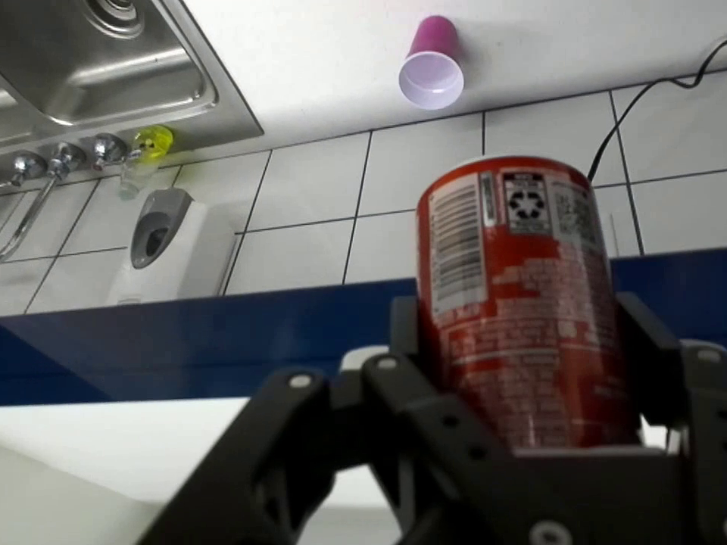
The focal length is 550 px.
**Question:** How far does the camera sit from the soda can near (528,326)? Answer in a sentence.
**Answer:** The soda can near (528,326) appears at a camera distance of 12.8 centimetres.

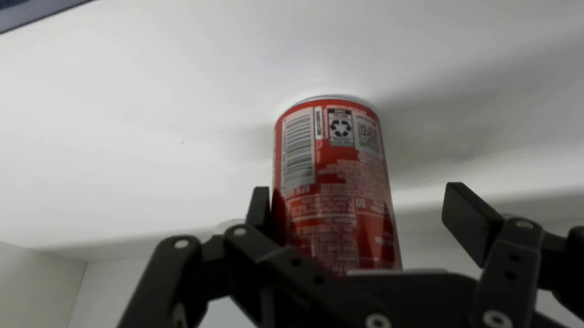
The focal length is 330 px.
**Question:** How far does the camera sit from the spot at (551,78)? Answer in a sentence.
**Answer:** The spot at (551,78) appears at a camera distance of 14.8 centimetres.

